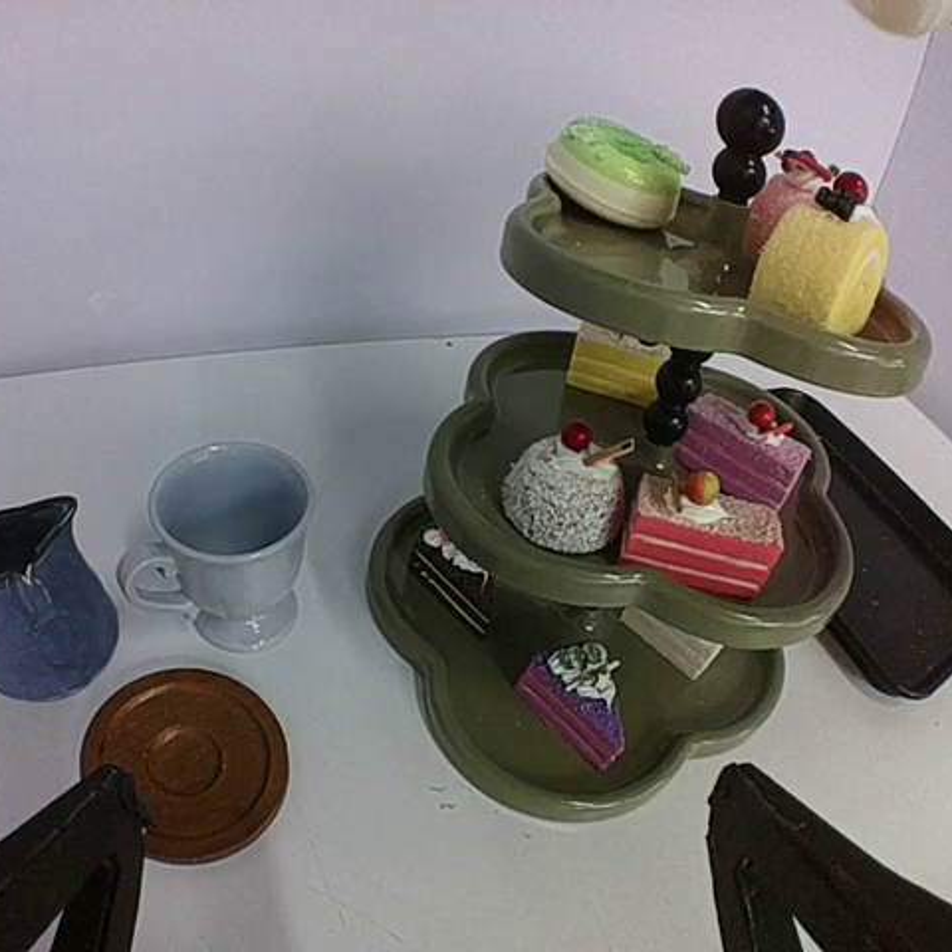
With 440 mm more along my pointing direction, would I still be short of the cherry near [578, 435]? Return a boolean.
false

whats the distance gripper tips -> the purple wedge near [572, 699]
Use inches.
It's 10.6 in.

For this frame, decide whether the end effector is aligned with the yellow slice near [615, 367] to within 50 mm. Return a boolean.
false

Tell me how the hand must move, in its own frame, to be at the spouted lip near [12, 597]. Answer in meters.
You'd move 0.208 m to the left, 0.095 m down and 0.169 m forward.

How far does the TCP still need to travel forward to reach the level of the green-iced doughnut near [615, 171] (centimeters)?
Something like 23.7 cm.

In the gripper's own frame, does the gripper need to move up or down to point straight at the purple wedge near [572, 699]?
You'd move down.

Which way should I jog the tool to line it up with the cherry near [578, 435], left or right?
The cherry near [578, 435]? right.

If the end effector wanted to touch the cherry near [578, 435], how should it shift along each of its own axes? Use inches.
The fingertips will meet the cherry near [578, 435] after a gripper-frame move of 2.5 in to the right, 0.9 in down and 8.0 in forward.

